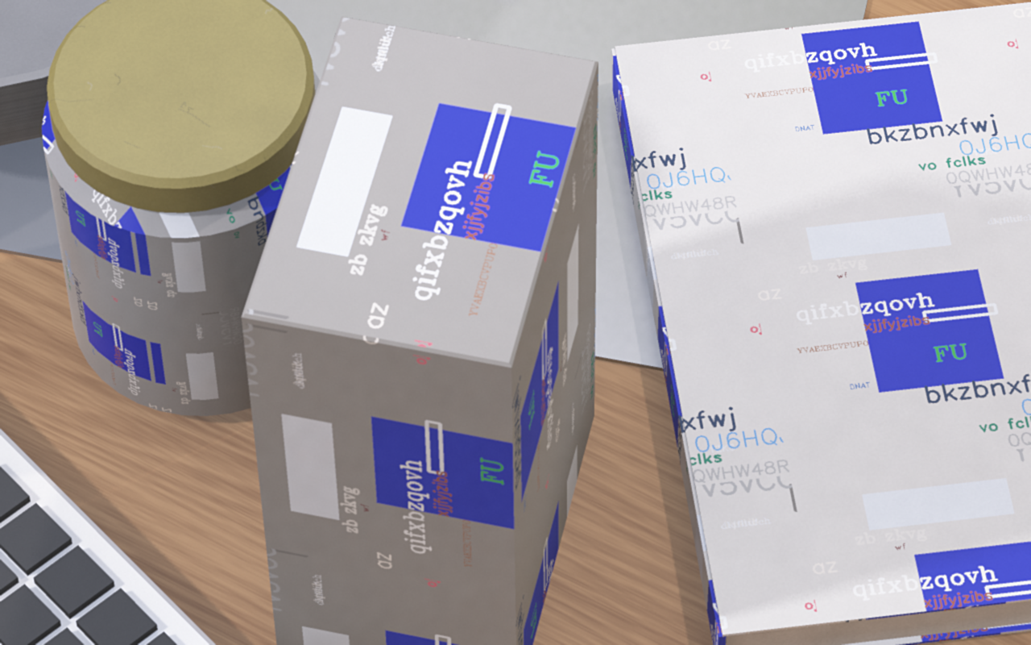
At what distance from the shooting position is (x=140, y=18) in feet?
3.792

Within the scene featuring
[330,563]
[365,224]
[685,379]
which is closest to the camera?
[365,224]

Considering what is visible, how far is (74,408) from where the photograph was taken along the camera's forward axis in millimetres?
1219

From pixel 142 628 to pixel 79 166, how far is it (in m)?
0.129

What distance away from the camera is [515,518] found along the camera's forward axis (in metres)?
1.085

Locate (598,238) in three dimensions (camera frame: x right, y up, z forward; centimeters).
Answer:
(2.5, 2.5, 125.1)

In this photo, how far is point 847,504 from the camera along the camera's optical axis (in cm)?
117.4

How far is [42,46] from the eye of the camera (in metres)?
1.290

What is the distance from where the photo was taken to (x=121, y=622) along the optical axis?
3.788 feet

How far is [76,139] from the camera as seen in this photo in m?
1.131

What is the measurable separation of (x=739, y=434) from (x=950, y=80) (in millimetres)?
145

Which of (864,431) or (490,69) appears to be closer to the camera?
(490,69)

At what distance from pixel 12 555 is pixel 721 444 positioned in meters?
0.202

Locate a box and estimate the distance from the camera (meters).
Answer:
[426,340], 1.030 meters

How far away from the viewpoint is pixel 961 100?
4.126ft

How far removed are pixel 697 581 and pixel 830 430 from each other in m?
0.058

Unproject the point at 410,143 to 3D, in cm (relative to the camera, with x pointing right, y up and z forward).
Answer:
(-2.7, 4.5, 106.5)
